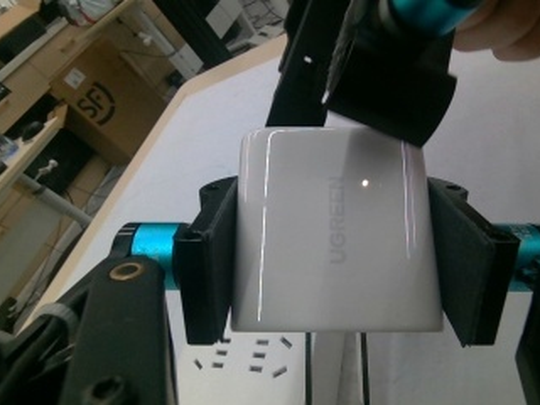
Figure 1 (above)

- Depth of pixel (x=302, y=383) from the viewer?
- 160 mm
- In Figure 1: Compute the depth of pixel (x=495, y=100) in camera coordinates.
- 234 mm
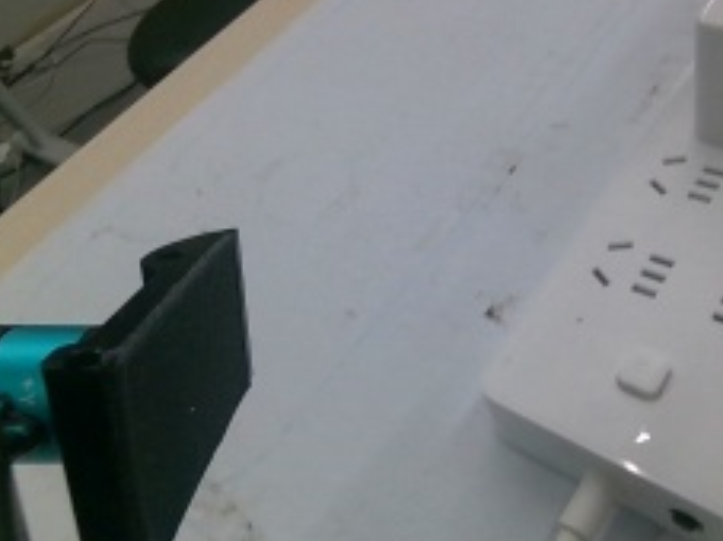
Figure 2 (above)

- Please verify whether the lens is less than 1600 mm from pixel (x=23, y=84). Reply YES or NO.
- NO
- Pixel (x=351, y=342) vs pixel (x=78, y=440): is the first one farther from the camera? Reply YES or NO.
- YES
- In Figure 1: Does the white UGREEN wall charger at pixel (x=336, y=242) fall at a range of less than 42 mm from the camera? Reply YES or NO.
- NO
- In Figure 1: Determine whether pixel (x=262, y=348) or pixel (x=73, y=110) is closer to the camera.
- pixel (x=262, y=348)
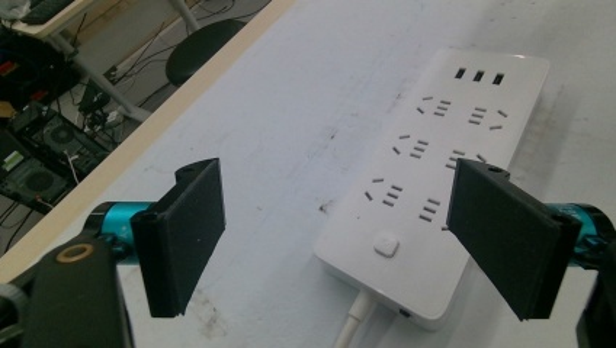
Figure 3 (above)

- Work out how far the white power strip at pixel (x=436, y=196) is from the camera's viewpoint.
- 201 mm
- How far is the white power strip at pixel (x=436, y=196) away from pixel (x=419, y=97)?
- 92 mm
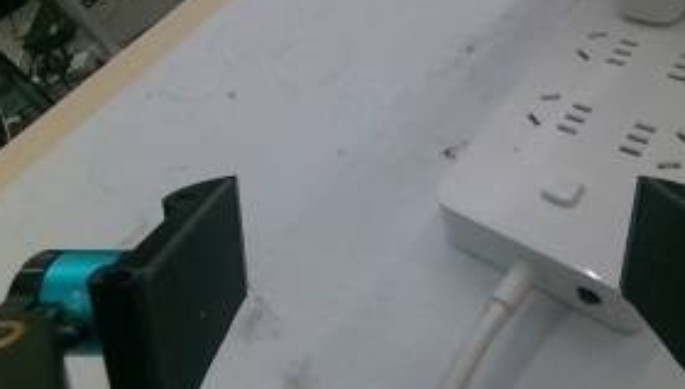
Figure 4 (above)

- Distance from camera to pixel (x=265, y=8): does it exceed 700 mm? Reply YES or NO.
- NO
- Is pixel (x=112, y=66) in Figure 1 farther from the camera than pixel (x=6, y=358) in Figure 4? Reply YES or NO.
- YES
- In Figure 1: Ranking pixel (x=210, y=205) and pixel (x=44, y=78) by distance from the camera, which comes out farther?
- pixel (x=44, y=78)
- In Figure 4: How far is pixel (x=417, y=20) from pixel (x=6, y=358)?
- 303 mm
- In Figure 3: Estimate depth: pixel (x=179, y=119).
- 392 mm
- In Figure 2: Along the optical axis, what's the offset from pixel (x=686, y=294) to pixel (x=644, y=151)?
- 40 mm
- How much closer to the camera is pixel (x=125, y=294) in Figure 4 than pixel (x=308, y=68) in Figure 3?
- 299 mm
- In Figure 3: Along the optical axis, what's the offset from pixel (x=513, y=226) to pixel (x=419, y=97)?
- 176 mm
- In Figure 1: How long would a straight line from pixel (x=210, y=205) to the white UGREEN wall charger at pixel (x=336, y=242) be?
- 32 mm
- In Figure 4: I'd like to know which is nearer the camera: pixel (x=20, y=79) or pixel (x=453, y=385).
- pixel (x=453, y=385)
